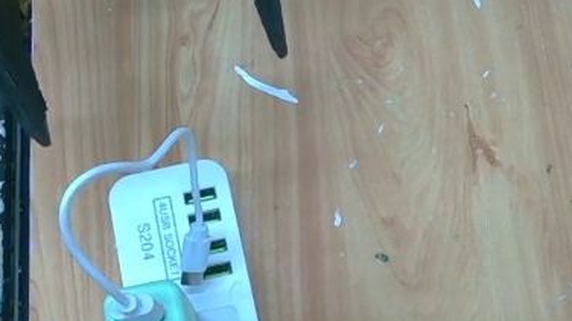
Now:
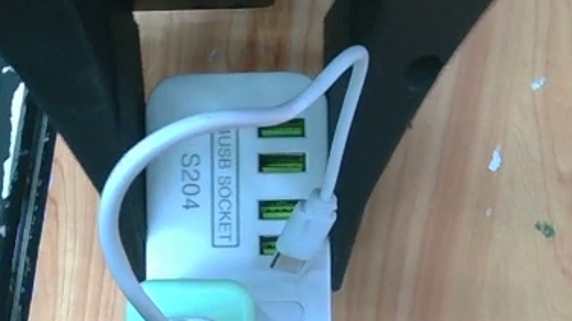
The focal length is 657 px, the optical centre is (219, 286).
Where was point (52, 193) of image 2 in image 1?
[32, 305]
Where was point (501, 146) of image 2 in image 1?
[339, 209]
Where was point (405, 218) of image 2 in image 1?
[286, 269]
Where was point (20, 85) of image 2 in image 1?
out of view
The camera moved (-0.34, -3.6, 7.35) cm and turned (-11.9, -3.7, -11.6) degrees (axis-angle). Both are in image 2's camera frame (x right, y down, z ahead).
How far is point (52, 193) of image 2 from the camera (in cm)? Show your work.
Match in image 1: (32, 305)
Lens distortion: small
With the camera's turn undone = (32, 305) rotated by (11.9, 3.7, 11.6) degrees = (87, 135)
Shift in y = 135 - 193 = -58 px
Pixels from centre = 135 - 286 = -151 px
Depth = (focal length · move down - pixels from centre · move ahead) / shift = (657 · (-3.6) - (-151) · 7.35) / (-58) = (-2365.2 - (-1109.85)) / (-58) = -1255.35 / (-58) = 21.6 cm
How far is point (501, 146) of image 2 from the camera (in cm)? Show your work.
Match in image 1: (339, 209)
Lens distortion: small
With the camera's turn undone = (339, 209) rotated by (11.9, 3.7, 11.6) degrees = (418, 96)
Shift in x = 418 - 501 = -83 px
Pixels from centre = 418 - 219 = 199 px
Depth = (focal length · move right - pixels from centre · move ahead) / shift = (657 · (-0.34) - 199 · 7.35) / (-83) = (-223.38 - 1462.65) / (-83) = -1686.03 / (-83) = 20.3 cm
